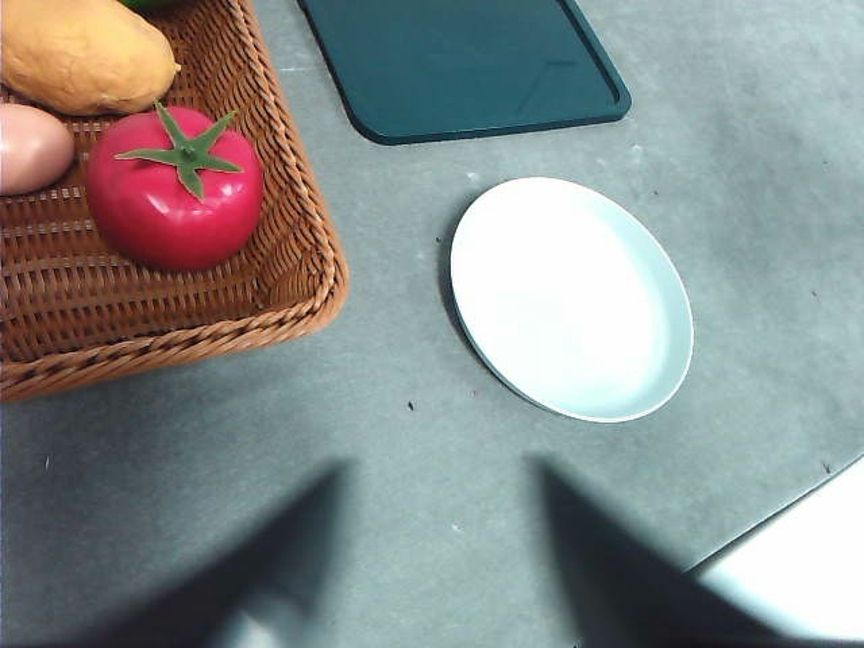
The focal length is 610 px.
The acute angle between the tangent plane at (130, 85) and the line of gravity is 23°.
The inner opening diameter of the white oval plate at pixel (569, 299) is 7 inches.
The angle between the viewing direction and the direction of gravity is 32°.
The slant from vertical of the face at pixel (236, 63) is 22°.
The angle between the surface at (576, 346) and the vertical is 90°.
